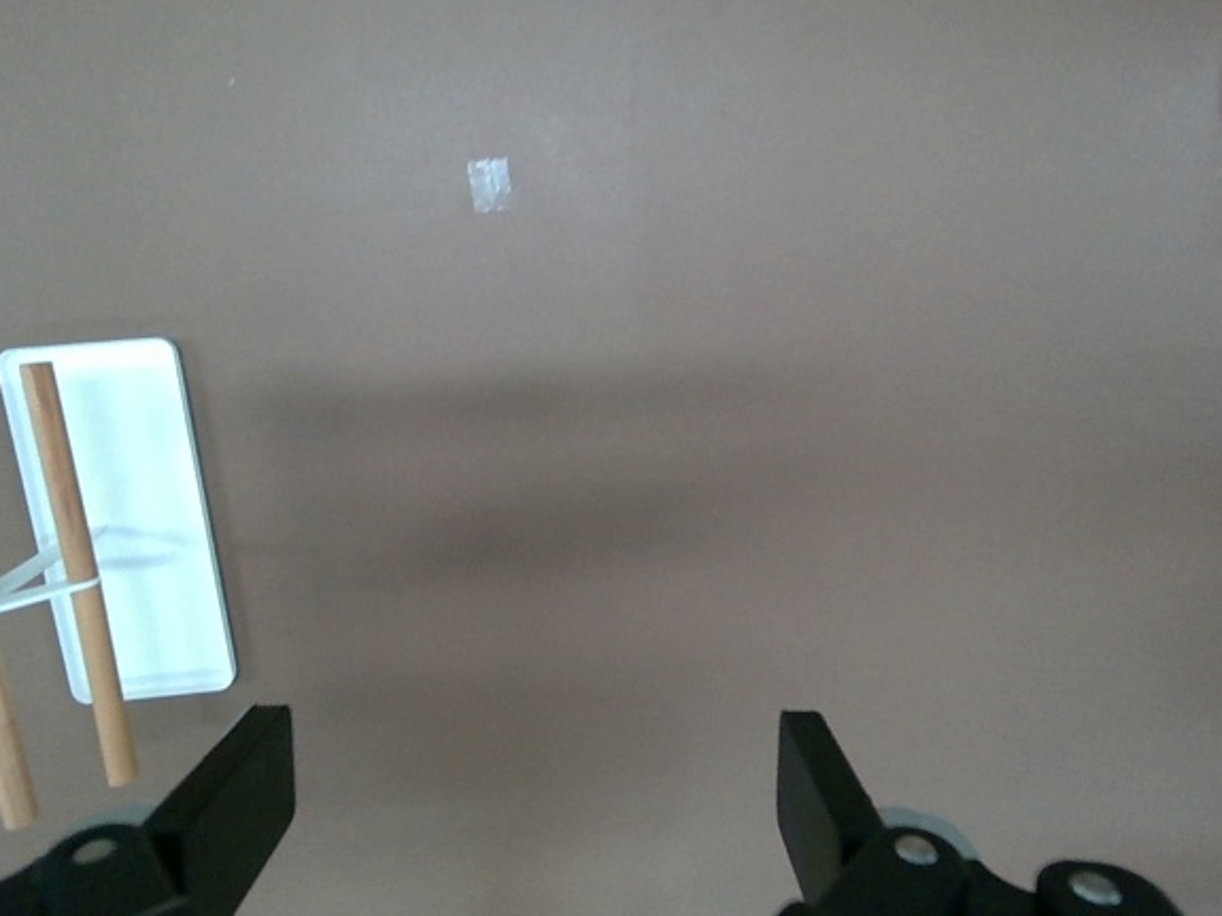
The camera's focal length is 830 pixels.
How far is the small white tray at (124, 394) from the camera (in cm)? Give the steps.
Physical size ≈ 24.2 cm
Opposite edges: (84, 345), (152, 696)
Size in the image = √((152 − 84)² + (696 − 345)²) = 358 px
Depth = focal length × physical size ÷ size in the image = 830 × 24.2 ÷ 358 = 56.1 cm
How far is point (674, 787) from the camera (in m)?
0.614
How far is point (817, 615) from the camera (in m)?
0.595
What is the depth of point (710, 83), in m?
0.518
